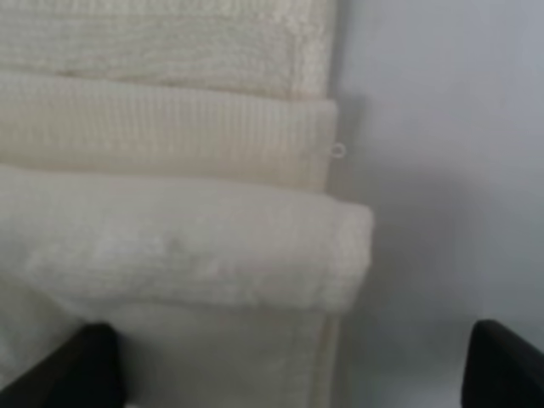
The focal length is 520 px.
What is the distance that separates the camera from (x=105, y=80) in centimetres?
9.9

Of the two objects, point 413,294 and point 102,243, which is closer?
point 102,243

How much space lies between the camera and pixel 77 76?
0.099 metres

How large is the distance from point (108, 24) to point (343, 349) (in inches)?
3.55

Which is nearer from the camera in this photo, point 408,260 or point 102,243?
point 102,243

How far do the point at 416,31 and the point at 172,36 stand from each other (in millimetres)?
46

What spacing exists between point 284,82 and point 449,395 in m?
0.091

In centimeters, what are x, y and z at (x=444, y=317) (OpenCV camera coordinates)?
(4.1, 2.7, 12.5)

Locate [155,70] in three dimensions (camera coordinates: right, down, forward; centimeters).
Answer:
(-2.2, -2.6, 9.9)

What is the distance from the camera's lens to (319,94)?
0.101m

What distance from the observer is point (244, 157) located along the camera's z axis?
10.3cm

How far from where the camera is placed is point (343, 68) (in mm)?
101

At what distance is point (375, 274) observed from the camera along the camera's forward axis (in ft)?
0.394

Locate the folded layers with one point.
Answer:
[171, 229]

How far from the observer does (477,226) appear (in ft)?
0.377

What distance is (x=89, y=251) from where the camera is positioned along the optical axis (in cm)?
8.5

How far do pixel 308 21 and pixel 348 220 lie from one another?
0.124ft

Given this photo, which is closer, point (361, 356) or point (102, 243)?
point (102, 243)
